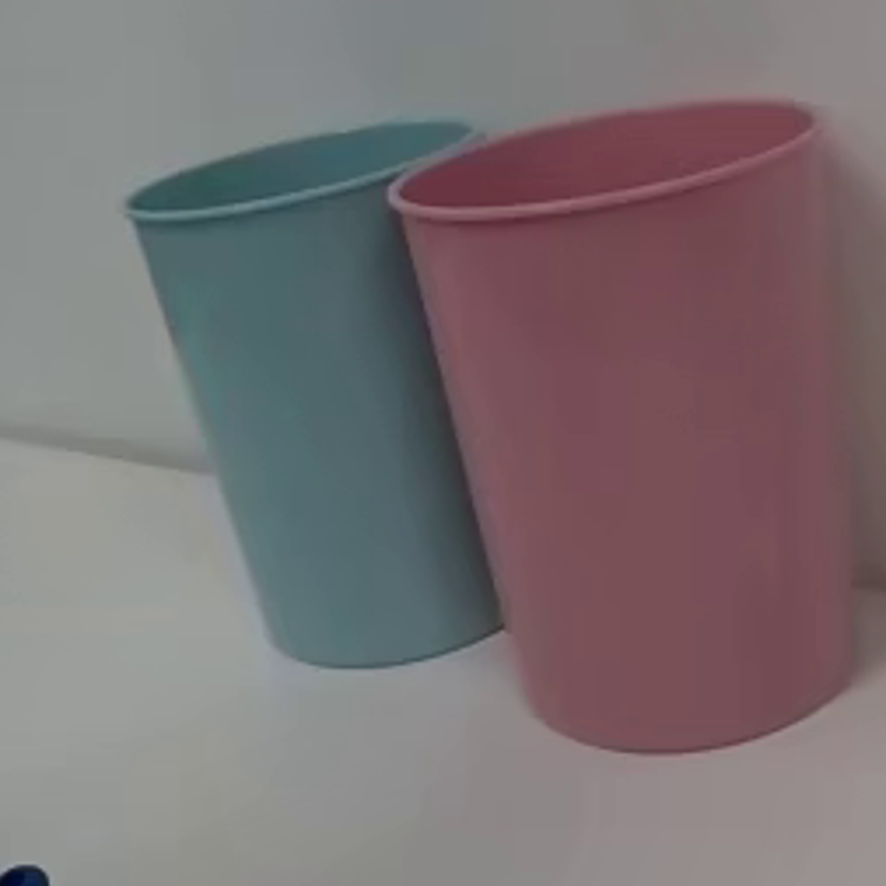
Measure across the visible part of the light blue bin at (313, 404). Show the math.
Actual size ≈ 26.8 cm
Edges: (294, 143), (386, 667)
Apparent size = √((386 − 294)² + (667 − 143)²) = 532 px
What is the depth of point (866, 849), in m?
0.470
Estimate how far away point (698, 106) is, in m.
0.570
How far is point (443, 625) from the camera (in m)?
0.639
